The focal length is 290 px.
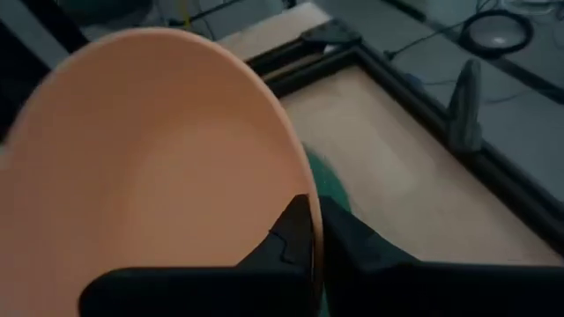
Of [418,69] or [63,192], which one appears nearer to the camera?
[63,192]

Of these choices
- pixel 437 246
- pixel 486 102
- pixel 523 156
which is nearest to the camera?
pixel 437 246

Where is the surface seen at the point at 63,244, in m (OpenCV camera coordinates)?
(-0.106, 0.041, 0.136)

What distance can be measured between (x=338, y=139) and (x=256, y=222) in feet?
0.650

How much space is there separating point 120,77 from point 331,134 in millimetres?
225

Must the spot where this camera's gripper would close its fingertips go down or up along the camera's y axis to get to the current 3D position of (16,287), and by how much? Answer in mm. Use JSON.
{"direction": "down", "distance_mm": 36}

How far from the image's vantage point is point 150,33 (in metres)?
0.110

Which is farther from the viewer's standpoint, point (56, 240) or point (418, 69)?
point (418, 69)

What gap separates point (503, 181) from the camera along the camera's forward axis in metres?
0.227

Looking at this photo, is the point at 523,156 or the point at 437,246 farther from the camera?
the point at 523,156

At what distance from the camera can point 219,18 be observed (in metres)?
2.181

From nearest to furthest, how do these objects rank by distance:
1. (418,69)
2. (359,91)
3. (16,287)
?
(16,287) < (359,91) < (418,69)

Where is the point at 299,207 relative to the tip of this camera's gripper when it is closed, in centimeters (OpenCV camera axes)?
(-0.6, -0.3, -1.7)

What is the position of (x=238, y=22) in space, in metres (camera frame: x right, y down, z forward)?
(-0.333, -1.003, 2.080)

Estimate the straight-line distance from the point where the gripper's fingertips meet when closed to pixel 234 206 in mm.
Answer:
43

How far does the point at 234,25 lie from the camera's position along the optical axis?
2.064m

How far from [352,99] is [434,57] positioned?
1336 millimetres

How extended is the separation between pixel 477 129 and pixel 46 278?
308 millimetres

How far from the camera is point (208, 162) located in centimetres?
14.0

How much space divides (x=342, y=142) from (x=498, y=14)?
1721 millimetres

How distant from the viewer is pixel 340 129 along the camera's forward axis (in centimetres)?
31.5

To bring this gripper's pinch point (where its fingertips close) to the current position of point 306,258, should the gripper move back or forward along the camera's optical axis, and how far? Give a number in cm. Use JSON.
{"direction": "back", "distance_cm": 4.7}

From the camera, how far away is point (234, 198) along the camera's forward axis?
0.135 m

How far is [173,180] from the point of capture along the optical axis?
0.480 ft

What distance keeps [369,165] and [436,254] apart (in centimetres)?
9.7

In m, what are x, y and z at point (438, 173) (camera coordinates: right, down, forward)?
(0.142, 0.012, 0.261)

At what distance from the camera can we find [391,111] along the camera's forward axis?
314 mm
